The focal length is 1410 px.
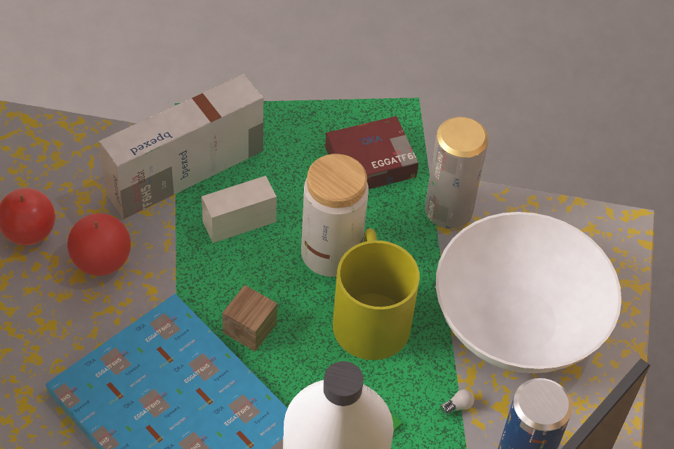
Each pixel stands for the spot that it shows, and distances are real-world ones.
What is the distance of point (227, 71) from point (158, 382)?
131.6 cm

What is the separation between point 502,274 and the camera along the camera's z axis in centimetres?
149.4

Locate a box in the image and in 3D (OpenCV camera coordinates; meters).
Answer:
[376, 150], at (0.044, -0.082, 1.559)

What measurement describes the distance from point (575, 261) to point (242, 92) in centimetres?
39.4

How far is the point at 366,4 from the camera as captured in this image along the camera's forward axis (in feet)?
9.02

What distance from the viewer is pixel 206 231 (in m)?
1.52

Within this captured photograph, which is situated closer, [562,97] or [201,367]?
[201,367]

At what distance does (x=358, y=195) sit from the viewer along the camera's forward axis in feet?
4.55

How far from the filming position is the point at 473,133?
4.730ft

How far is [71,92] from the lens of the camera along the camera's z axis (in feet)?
8.48

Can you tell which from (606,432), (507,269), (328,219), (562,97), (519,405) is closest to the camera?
(606,432)

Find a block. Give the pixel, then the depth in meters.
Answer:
(239, 209), 1.482 meters

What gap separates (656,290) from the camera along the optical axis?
94.20 inches

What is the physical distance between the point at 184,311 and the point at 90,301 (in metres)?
0.10

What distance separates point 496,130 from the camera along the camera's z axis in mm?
2580

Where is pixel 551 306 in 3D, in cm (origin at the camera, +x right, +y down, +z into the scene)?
(22.4, 8.6, 148.0)

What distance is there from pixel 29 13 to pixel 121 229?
135.3 cm

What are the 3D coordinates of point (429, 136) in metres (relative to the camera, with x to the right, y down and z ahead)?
(0.167, -0.160, 2.564)

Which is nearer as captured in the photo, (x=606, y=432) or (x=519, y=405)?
(x=606, y=432)
